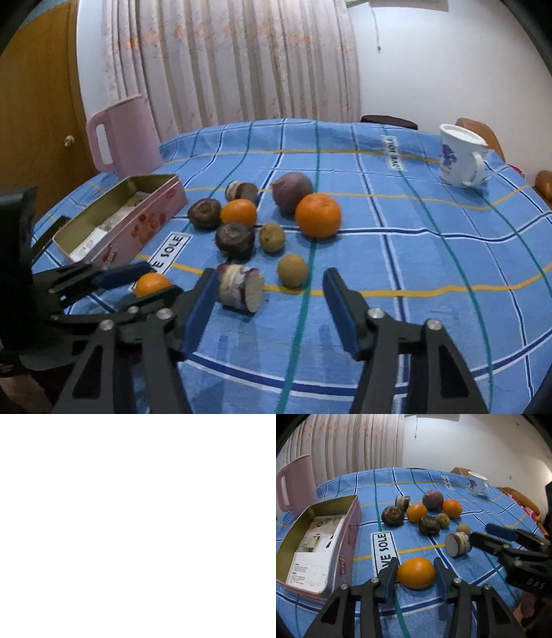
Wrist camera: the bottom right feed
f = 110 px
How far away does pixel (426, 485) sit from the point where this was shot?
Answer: about 39.3 centimeters
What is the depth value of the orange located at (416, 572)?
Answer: about 9.6 centimeters
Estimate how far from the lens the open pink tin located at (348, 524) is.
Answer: about 12.7 centimeters
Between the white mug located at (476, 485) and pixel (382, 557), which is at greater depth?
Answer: the white mug located at (476, 485)
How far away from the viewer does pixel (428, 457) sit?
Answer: about 203.7 centimeters
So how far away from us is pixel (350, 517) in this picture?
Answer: about 13.9 centimeters
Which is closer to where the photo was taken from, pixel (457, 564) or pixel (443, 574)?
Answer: pixel (443, 574)
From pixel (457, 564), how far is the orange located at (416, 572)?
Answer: about 6.9 centimeters
